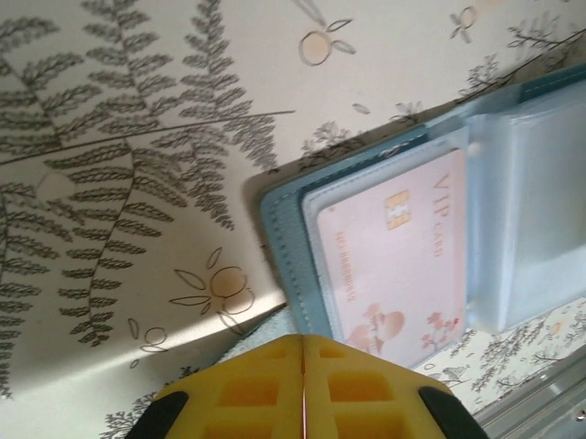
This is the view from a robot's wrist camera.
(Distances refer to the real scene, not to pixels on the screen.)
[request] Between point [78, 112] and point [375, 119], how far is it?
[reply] 3.0 inches
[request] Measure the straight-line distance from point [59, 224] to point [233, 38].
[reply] 2.2 inches
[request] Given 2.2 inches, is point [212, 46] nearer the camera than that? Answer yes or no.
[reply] no
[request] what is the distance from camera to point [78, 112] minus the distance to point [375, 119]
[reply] -1.3 inches
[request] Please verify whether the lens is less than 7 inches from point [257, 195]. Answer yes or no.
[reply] yes
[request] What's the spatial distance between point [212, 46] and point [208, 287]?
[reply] 2.4 inches
